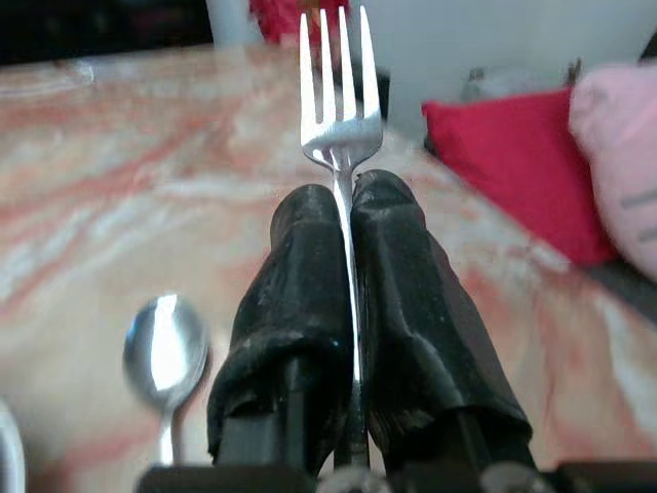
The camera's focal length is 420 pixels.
Can you tell if the spot at pixel (122, 204) is more than 16 cm away from the camera? Write 1 for yes and 0 for no.
Answer:
1
which is deeper the metal fork at (343, 135) or the spot at pixel (394, 224)
Answer:
metal fork at (343, 135)
Is the spot at pixel (258, 219) or is the spot at pixel (516, 269) the farther one from the camera?
Answer:
spot at pixel (258, 219)
Say the depth of the spot at pixel (130, 261). Measure in centimetres. Number only.
Answer:
27.0
What's the straight distance from the metal fork at (343, 135) over to the spot at pixel (354, 413), in centimetres? Number only.
Answer:
7.4
